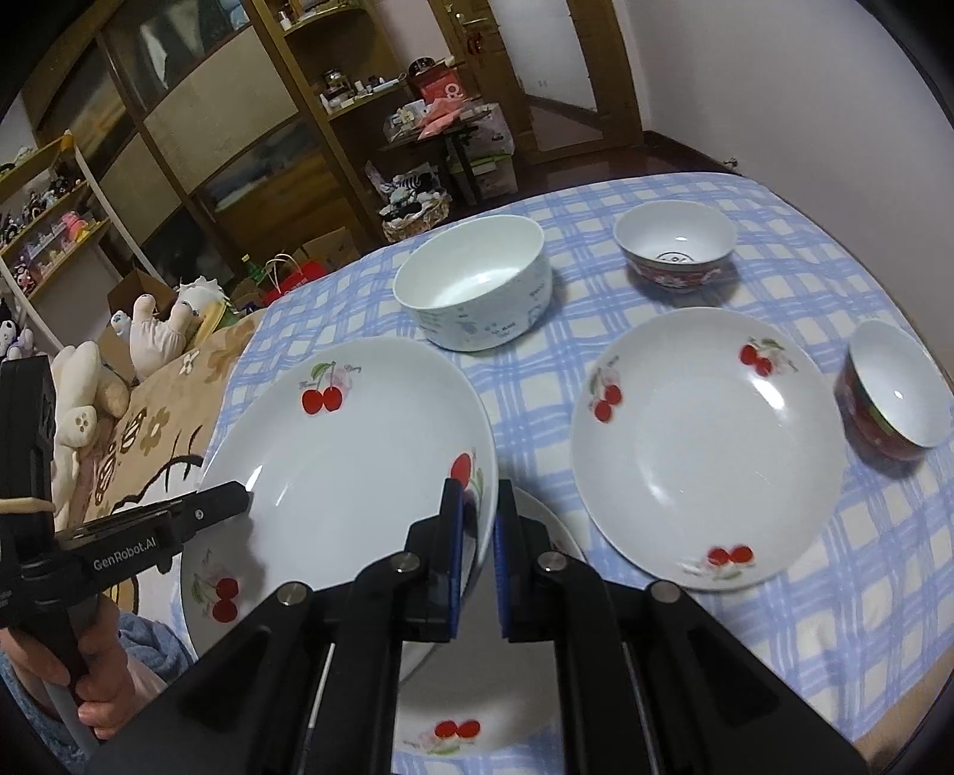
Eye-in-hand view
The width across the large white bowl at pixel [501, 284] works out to 12.0 cm.
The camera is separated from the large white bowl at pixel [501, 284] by 26.6 cm.
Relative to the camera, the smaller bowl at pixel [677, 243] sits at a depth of 30.0 cm.
